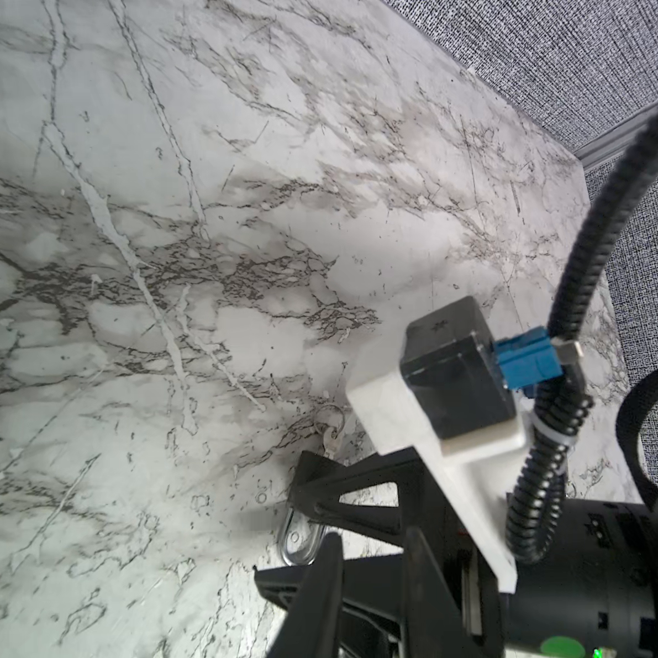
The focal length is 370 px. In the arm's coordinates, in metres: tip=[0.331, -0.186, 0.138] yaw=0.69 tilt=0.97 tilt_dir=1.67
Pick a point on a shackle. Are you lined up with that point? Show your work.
Shackle: pixel (301, 539)
Going straight down, the gripper lands at: (205, 506)
Offset right in the picture: about 0.057 m
Offset up in the picture: about -0.021 m
Picture right, in the arm's axes = (cos(yaw), sin(yaw)) = (cos(0.69), sin(0.69)) = (0.771, 0.637)
Picture up, in the arm's axes = (-sin(yaw), cos(yaw)) = (-0.637, 0.771)
Move = offset right * picture right + offset up * picture up = 0.057 * (0.771, 0.637) + (-0.021) * (-0.637, 0.771) = (0.057, 0.020) m
New position = tip + move = (0.331, -0.186) + (0.057, 0.020) = (0.388, -0.166) m
Distance to move = sqrt(0.057^2 + 0.020^2) = 0.060 m
Lined up (within 0.02 m)? 0.060 >= 0.02, so no
